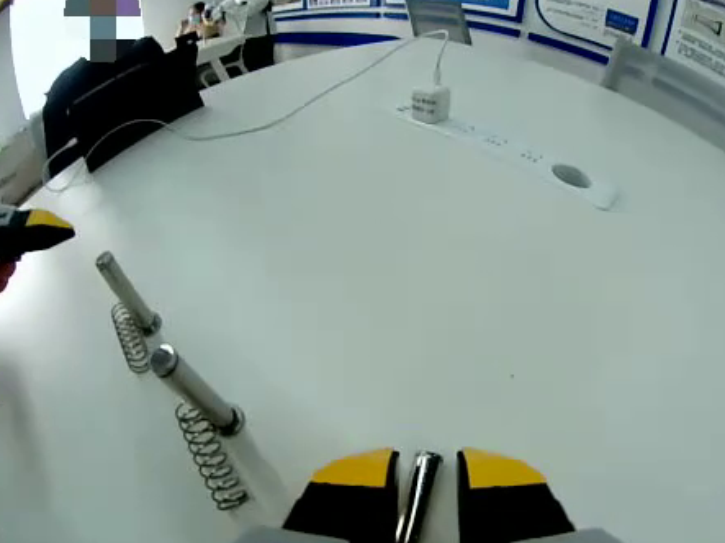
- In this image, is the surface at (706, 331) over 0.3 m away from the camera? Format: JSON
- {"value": false}
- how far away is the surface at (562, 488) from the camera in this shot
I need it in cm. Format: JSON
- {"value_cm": 10.4}
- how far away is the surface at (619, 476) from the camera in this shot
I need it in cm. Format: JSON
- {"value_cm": 9.9}
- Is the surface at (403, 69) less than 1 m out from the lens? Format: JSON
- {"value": true}
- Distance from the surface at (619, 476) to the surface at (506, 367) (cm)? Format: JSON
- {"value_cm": 7.8}
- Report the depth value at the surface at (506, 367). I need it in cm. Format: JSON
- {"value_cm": 14.8}
